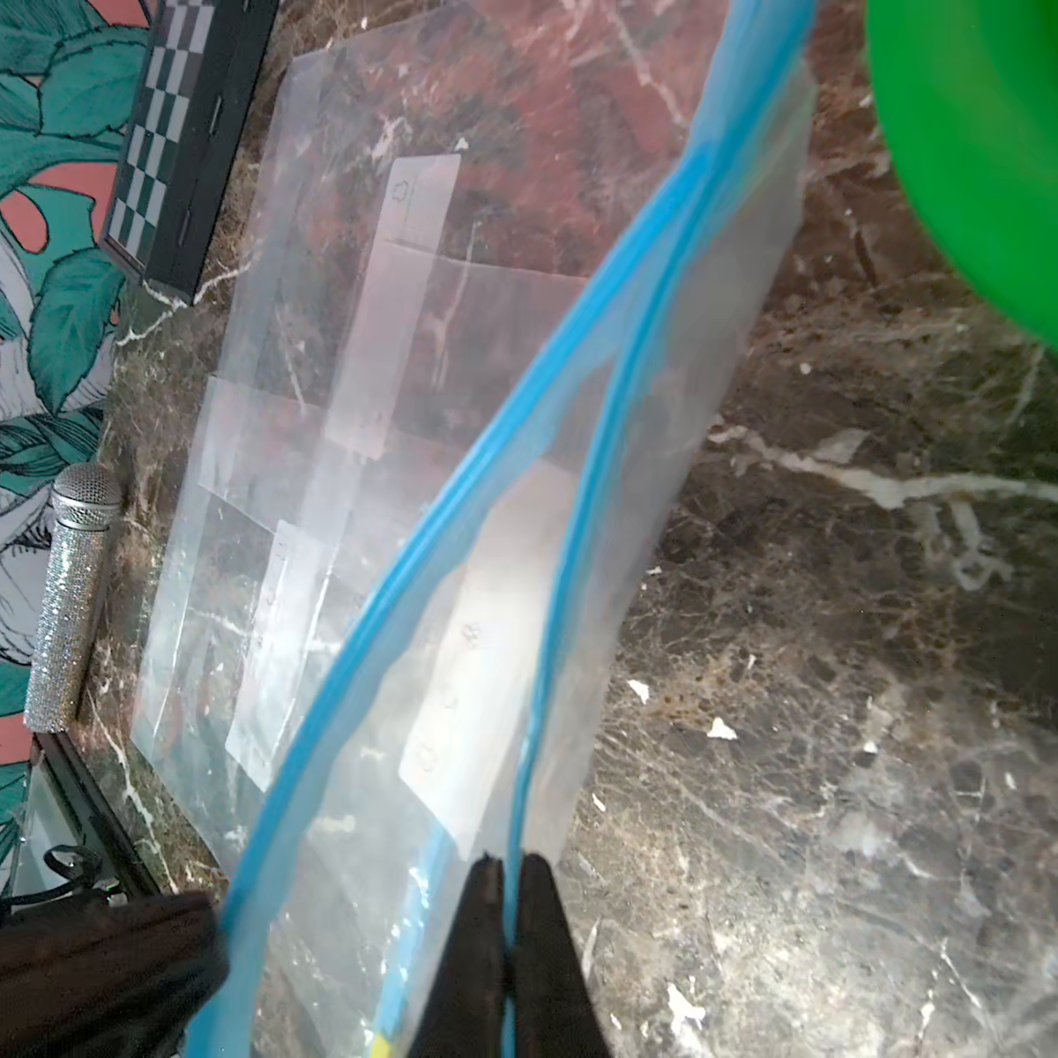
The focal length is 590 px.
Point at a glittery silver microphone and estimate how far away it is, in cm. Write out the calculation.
Location: (83, 490)
Edges: (57, 731), (90, 463)
Span in the image = √((90 - 57)² + (731 - 463)²) = 270 px
Actual span ≈ 23.5 cm
Depth = focal length · actual span / span in the image = 590 · 23.5 / 270 = 51.4 cm
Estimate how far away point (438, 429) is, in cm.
26.9
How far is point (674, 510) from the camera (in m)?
0.194
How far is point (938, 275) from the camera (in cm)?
15.4
